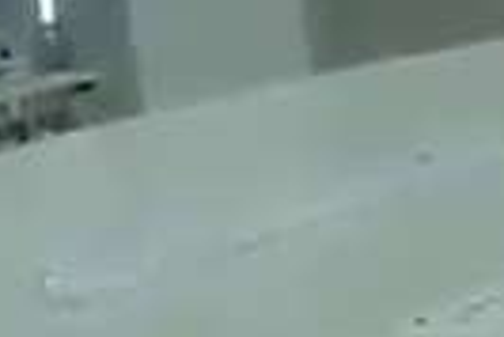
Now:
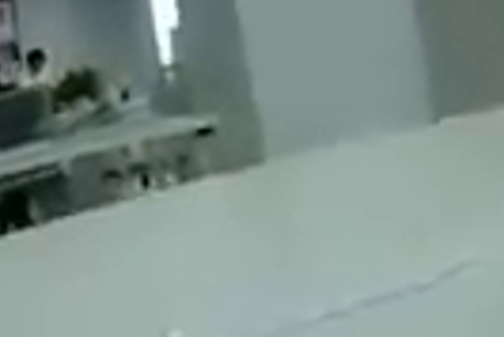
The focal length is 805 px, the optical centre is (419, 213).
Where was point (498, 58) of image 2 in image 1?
[384, 20]
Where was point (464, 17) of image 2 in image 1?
out of view
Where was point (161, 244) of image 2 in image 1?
[40, 192]
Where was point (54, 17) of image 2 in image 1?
out of view
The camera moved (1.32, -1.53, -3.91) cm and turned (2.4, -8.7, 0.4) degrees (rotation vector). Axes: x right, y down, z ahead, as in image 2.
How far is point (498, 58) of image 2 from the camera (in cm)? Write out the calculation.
Same point in image 1: (384, 20)
Lens distortion: small
With the camera's turn undone = (384, 20) rotated by (-2.4, 8.7, -0.4) degrees = (505, 54)
Shift in x = 505 - 498 = 7 px, too small to triangulate
Estimated depth ≈ 337.1 cm
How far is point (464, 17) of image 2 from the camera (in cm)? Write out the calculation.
Same point in image 1: out of view, so can't triangulate
Estimated depth ≈ 347.2 cm
